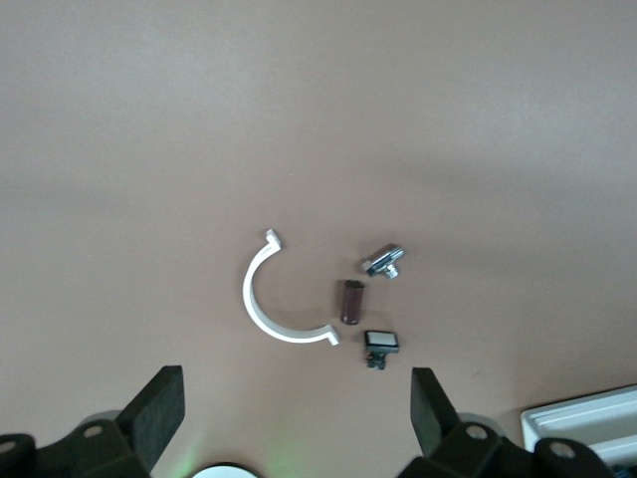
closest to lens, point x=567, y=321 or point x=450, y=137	Point x=450, y=137
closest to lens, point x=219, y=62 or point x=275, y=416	Point x=219, y=62
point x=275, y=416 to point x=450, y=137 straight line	0.52 metres
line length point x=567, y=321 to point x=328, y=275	0.39 metres
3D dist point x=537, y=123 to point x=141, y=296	0.61 metres
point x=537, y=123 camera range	0.51 metres
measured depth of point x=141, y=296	0.58 metres
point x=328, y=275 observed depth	0.57 metres
